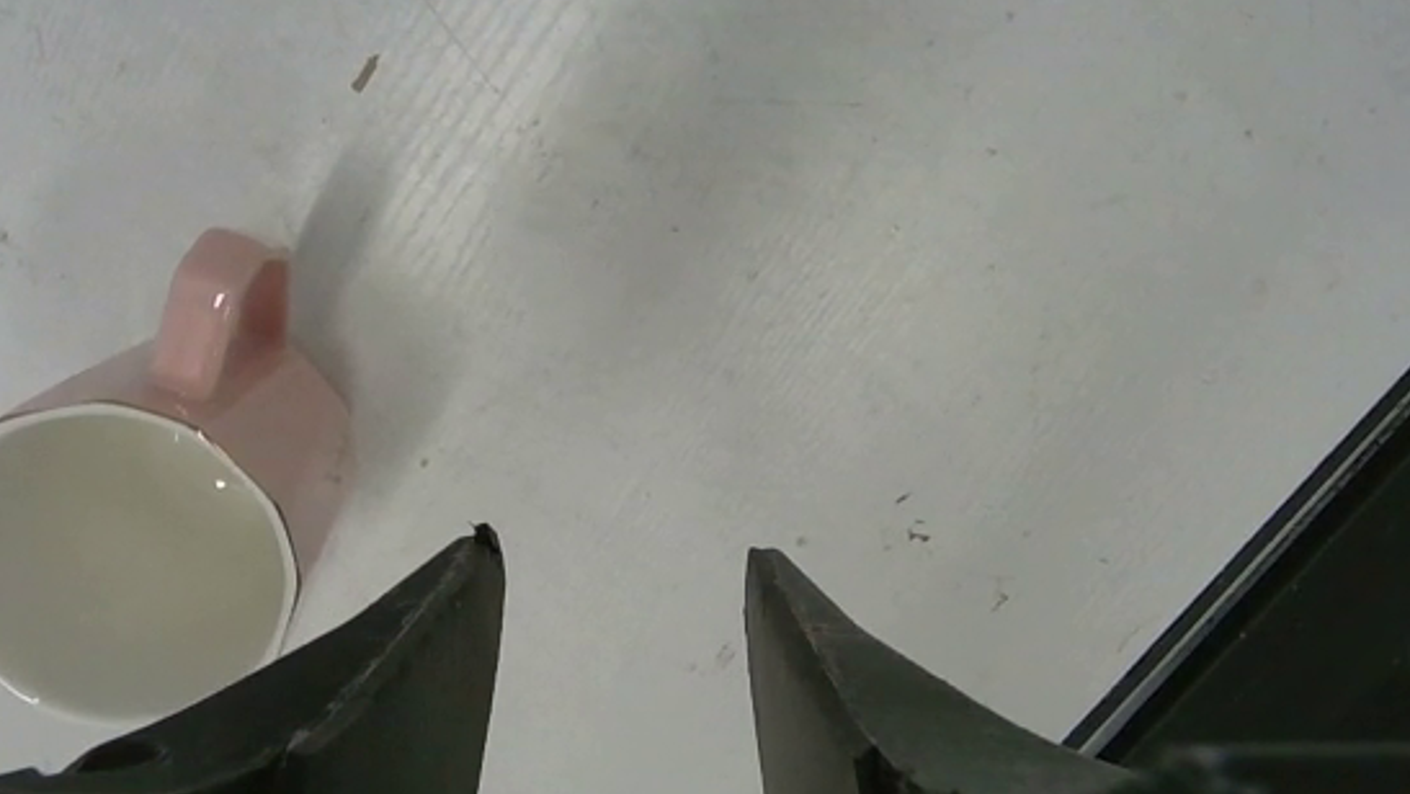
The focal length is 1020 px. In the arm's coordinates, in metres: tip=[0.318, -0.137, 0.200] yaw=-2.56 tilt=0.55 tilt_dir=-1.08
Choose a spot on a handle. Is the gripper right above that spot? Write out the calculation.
Handle: at (230, 284)
Going straight down, the gripper lands at: (610, 309)
Gap right in the picture ≈ -0.083 m
Gap up in the picture ≈ 0.026 m
Picture right, in the arm's axes = (cos(yaw), sin(yaw)) = (cos(-2.56), sin(-2.56)) = (-0.836, -0.549)
Picture up, in the arm's axes = (-sin(yaw), cos(yaw)) = (0.549, -0.836)
Move = gap right × picture right + gap up × picture up = -0.083 × (-0.836, -0.549) + 0.026 × (0.549, -0.836) = (0.084, 0.024) m
Goal = tip + move = (0.318, -0.137) + (0.084, 0.024) = (0.402, -0.113) m
Distance to move = √(0.084² + 0.024²) = 0.087 m
Lined up (within 0.02 m)? 0.087 ≥ 0.02, so no
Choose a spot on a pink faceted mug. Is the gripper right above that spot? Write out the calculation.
Pink faceted mug: at (127, 529)
Going straight down, the gripper lands at: (610, 309)
Gap right in the picture ≈ -0.113 m
Gap up in the picture ≈ -0.030 m
Picture right, in the arm's axes = (cos(yaw), sin(yaw)) = (cos(-2.56), sin(-2.56)) = (-0.836, -0.549)
Picture up, in the arm's axes = (-sin(yaw), cos(yaw)) = (0.549, -0.836)
Move = gap right × picture right + gap up × picture up = -0.113 × (-0.836, -0.549) + (-0.030) × (0.549, -0.836) = (0.078, 0.087) m
Goal = tip + move = (0.318, -0.137) + (0.078, 0.087) = (0.396, -0.050) m
Distance to move = √(0.078² + 0.087²) = 0.117 m
Lined up (within 0.02 m)? 0.117 ≥ 0.02, so no
